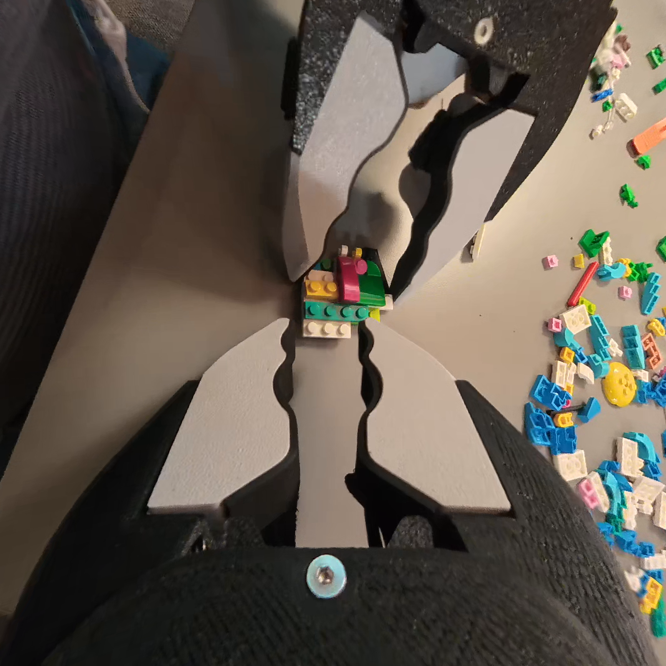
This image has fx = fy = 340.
**Question:** Depth estimate for the point at 542,401, please. Answer in cm. Answer in JSON.
**Answer:** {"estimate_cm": 21.1}

**Question:** What's the distance to the white brick at 326,328 from the camera position? Answer in cm. Answer in JSON.
**Answer:** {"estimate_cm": 15.7}

**Question:** Distance of the point at 239,375 from the lens? Answer in cm. Answer in JSON.
**Answer:** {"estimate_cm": 9.3}

**Question:** Which sits closer to the camera, the point at 207,72 or the point at 474,476, in this frame? Answer in JSON.
**Answer:** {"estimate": "point at 474,476"}

**Question:** Now find how far the white brick at 326,328 is from the orange brick separator at 657,133. Answer in cm. Answer in JSON.
**Answer:** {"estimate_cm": 37.8}

